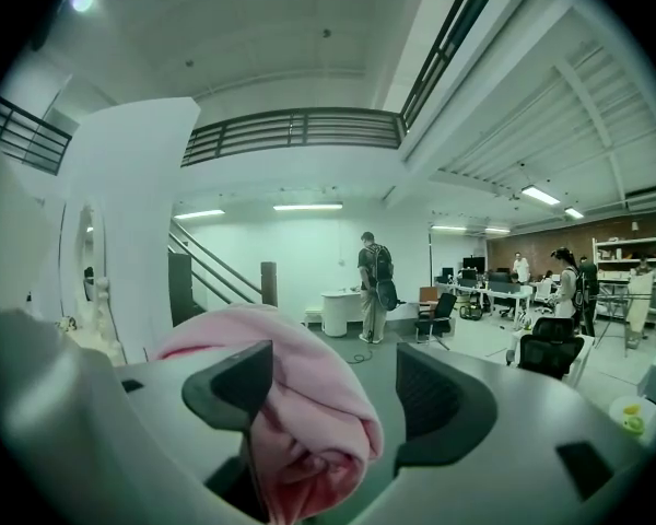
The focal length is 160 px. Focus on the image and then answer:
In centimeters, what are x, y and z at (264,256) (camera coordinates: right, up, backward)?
(-128.9, 12.1, -321.7)

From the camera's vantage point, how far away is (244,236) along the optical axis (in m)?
3.207

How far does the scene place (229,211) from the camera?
320.7 cm

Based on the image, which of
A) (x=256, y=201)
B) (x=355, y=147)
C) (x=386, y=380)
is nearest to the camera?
(x=386, y=380)

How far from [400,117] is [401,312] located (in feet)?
12.402

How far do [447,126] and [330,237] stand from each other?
2578 millimetres

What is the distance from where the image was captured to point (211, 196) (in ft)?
9.020

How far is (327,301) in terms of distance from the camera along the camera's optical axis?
2.852 metres

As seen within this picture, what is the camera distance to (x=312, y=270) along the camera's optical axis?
10.692 ft

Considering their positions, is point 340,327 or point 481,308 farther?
point 481,308

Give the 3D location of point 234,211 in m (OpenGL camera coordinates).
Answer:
(-2.007, 1.086, -3.210)

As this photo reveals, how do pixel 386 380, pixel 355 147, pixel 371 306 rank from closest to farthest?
1. pixel 386 380
2. pixel 355 147
3. pixel 371 306

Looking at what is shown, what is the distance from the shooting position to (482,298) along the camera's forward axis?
3543 millimetres

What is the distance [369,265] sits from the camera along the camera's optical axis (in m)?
2.502

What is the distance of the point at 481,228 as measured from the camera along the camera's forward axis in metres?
4.199

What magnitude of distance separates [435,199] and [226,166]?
4108 mm

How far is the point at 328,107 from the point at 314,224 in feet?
6.983

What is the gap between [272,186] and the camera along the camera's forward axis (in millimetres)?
2462

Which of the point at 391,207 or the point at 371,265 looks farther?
the point at 391,207

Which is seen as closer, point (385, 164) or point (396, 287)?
point (385, 164)

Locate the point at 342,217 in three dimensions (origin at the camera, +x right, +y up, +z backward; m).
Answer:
(0.298, 0.927, -3.291)

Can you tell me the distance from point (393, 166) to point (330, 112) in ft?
4.671

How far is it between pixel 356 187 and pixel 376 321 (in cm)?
233.6
